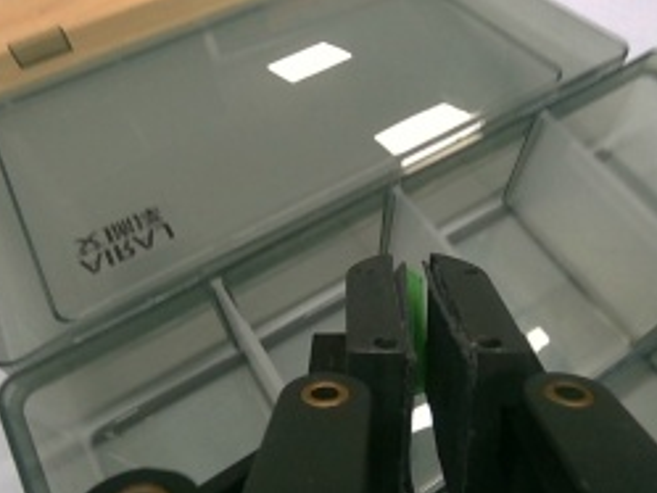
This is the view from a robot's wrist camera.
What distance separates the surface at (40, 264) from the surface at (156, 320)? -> 1.8 in
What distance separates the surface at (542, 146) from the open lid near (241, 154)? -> 3.7 in
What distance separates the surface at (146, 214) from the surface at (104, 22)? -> 4.0 in
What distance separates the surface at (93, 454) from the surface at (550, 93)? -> 6.2 in
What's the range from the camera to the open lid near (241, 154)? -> 7.6 in
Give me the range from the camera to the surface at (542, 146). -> 6.2 in
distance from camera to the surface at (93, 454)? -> 5.8 in
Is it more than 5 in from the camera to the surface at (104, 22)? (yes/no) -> Yes
